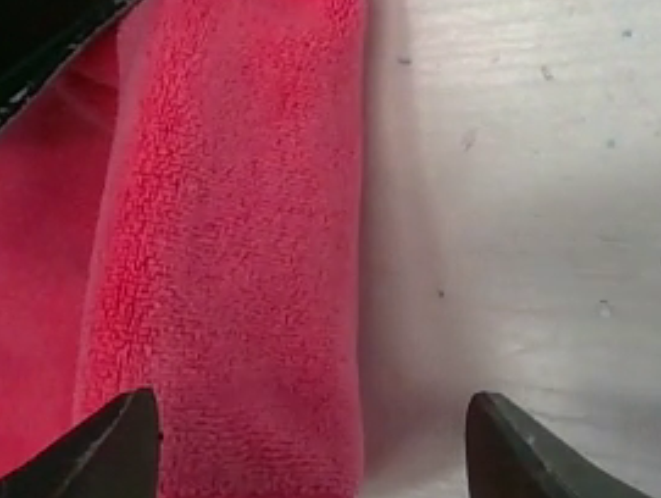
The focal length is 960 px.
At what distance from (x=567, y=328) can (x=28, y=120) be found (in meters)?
0.138

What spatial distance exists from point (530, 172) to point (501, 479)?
8.1 centimetres

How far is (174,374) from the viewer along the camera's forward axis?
0.562ft

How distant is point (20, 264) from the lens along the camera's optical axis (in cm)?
24.6

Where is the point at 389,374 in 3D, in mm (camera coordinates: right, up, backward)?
(13, -28, -211)

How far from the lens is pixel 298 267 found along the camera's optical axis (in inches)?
7.21

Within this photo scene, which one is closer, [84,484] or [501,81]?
[84,484]

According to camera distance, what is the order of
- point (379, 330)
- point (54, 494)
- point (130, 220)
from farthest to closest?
point (379, 330)
point (130, 220)
point (54, 494)

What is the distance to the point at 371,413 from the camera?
0.214 metres

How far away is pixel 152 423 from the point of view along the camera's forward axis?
140mm

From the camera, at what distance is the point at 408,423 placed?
0.687 feet

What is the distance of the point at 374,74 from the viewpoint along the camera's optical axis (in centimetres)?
20.5

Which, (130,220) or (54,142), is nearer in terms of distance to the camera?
(130,220)

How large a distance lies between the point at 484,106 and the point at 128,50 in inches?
2.87

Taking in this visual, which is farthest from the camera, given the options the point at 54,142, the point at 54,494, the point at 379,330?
the point at 54,142

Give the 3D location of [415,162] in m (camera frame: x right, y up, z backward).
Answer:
(0.018, 0.018, -0.202)

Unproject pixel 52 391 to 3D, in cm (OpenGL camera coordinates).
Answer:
(-7.2, -3.7, -24.6)

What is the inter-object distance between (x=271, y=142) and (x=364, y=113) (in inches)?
1.17

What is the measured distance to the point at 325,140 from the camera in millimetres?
190

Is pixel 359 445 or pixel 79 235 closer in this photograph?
pixel 359 445

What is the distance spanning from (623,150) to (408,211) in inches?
1.83

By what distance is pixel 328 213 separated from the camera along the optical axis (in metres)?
0.188

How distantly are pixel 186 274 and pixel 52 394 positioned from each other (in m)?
0.091
